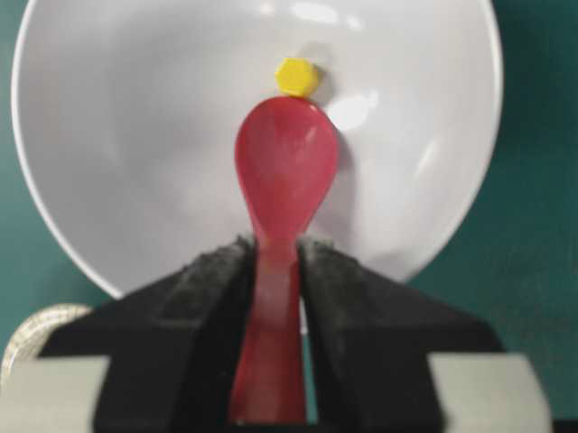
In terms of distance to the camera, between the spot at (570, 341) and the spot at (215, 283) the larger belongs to the spot at (570, 341).
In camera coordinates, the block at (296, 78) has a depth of 8.9 inches.
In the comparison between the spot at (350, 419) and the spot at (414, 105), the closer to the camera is the spot at (350, 419).
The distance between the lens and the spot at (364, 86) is 9.0 inches.
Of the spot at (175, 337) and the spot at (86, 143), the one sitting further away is the spot at (86, 143).
